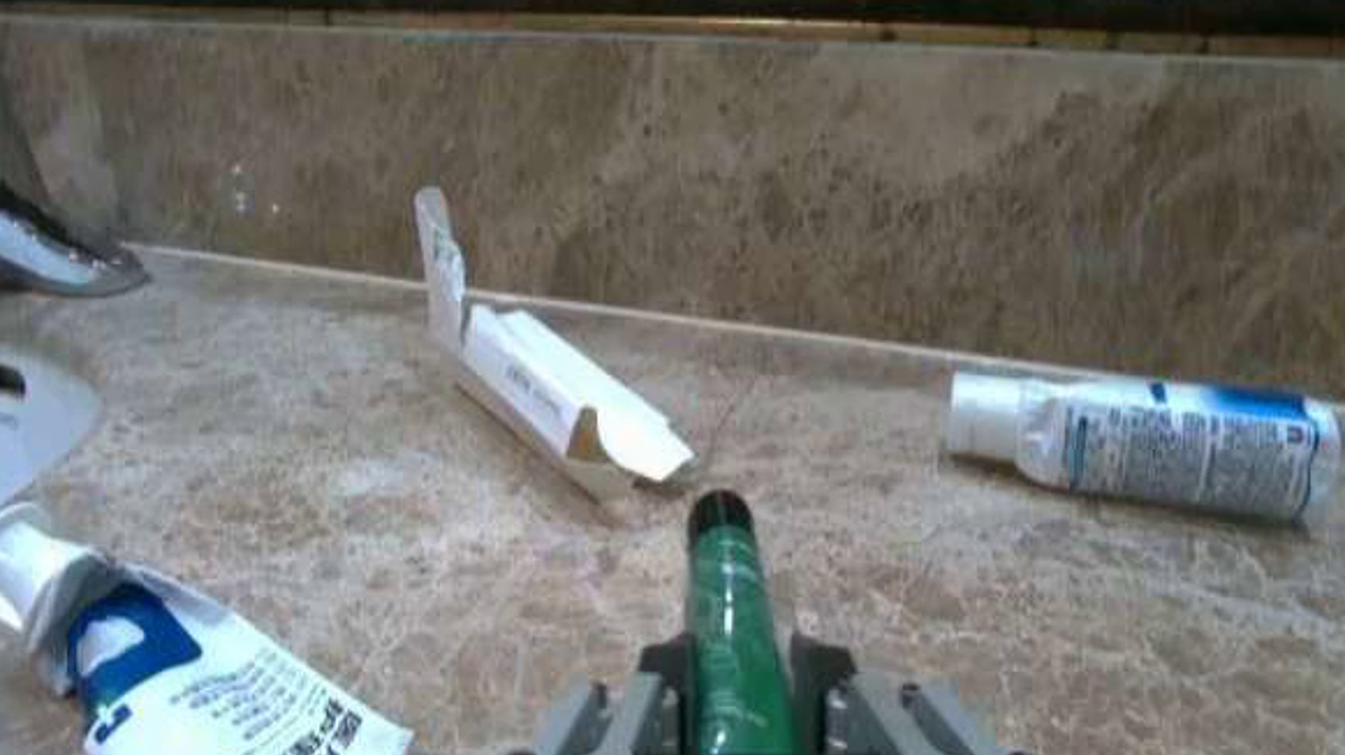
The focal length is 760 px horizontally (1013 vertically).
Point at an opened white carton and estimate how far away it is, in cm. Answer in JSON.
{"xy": [549, 376], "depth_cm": 30.5}
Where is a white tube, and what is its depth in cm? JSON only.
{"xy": [193, 739], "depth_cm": 19.5}
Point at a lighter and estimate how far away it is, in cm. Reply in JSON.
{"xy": [735, 621], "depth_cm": 20.7}
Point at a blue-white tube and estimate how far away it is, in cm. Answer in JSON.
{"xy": [1151, 443], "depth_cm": 29.2}
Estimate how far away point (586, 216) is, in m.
0.460
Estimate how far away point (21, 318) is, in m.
0.470
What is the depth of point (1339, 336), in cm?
36.7
